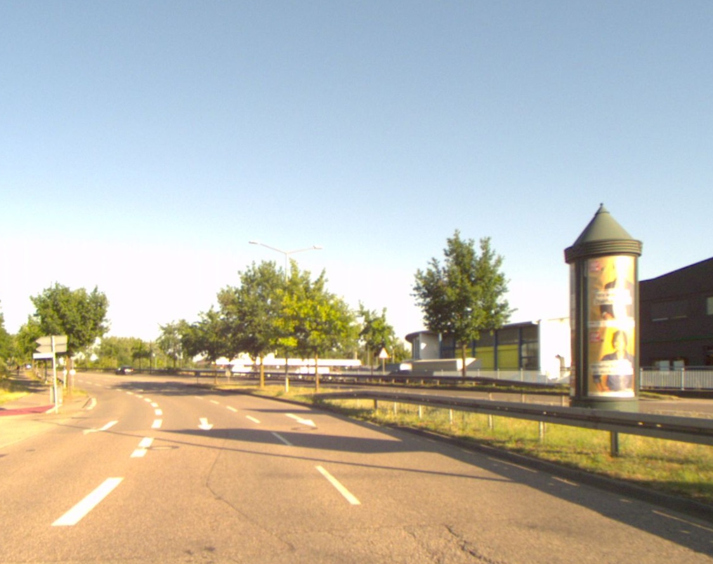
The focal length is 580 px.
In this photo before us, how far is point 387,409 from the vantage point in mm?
21332

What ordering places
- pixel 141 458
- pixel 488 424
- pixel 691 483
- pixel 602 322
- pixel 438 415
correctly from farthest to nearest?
1. pixel 438 415
2. pixel 602 322
3. pixel 488 424
4. pixel 141 458
5. pixel 691 483

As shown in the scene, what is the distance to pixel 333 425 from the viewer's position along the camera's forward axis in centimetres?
1717

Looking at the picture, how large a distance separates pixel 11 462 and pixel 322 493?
7384 millimetres

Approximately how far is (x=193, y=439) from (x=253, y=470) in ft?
18.1

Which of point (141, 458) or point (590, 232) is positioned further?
point (590, 232)

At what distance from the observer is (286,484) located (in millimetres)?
8586

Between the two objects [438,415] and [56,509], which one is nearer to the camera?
[56,509]

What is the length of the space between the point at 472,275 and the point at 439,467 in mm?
29476

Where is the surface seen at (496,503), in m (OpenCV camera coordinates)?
(1.70, 2.78, 7.22)

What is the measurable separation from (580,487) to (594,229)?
9.38 metres

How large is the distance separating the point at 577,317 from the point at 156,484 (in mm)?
11289

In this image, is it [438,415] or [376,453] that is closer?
[376,453]

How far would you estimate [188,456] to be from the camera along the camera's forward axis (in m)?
11.6

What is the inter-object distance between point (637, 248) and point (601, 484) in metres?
9.08

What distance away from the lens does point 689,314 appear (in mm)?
38201

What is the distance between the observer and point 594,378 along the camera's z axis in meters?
15.1

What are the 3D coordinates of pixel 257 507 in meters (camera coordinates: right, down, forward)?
(-1.29, 2.91, 7.06)

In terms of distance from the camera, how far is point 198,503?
7.17m

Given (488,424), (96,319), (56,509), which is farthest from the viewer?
(96,319)

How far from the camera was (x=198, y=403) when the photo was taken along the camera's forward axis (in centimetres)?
2958

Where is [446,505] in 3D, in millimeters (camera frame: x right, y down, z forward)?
(1075, 2773, 7056)

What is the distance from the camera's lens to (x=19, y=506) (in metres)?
6.88
